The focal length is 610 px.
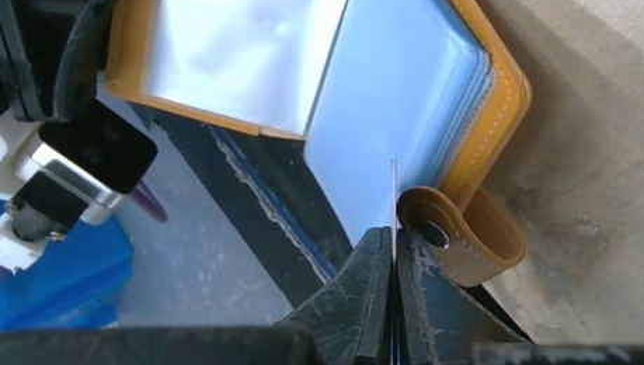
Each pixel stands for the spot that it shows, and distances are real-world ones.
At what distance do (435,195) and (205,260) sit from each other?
0.278 metres

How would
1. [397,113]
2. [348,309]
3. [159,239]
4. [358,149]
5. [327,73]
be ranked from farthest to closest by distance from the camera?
[159,239] → [327,73] → [358,149] → [397,113] → [348,309]

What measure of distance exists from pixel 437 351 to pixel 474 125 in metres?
0.085

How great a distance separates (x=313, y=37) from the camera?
202mm

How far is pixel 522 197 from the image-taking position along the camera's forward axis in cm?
18.0

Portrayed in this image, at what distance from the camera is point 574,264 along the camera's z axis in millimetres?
174

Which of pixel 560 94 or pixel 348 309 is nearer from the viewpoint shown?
pixel 348 309

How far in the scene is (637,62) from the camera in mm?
134

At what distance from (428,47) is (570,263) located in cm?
7.9

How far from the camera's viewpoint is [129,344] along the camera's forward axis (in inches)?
1.40

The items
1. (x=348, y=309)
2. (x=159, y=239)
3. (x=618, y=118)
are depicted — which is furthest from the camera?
(x=159, y=239)

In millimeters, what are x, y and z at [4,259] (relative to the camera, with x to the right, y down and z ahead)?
(-121, 29, 255)

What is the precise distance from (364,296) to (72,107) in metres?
0.150

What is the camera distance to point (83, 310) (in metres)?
0.571

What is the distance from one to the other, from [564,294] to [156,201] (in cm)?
27.5

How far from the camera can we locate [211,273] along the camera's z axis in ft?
1.315

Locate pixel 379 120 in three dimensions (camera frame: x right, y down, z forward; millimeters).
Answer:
(17, -18, 175)

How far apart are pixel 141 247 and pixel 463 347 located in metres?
0.458

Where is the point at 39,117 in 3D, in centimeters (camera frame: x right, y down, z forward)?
(-8.9, -2.1, 20.7)

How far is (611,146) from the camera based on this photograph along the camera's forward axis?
0.486 feet

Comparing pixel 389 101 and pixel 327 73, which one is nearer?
pixel 389 101

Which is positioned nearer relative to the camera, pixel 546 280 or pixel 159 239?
pixel 546 280

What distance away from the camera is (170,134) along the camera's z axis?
0.365 meters
